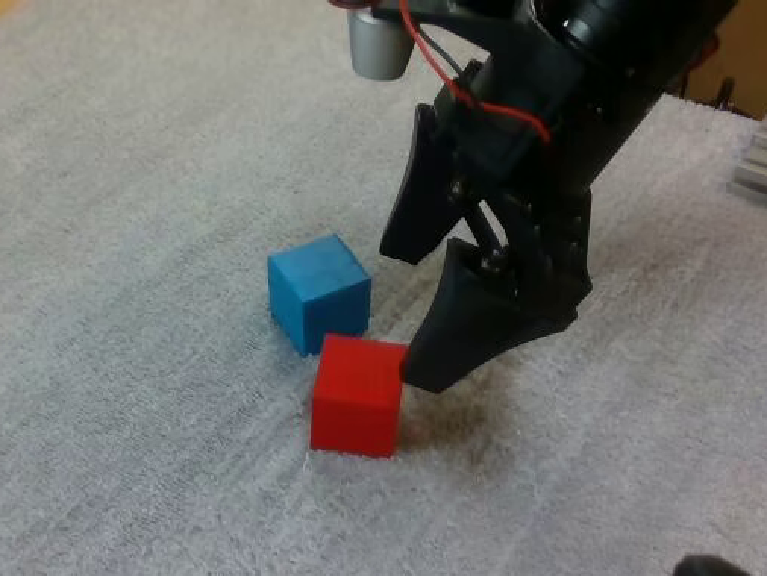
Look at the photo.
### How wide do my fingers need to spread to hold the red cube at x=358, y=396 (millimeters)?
39mm

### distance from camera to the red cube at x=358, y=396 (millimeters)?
408mm

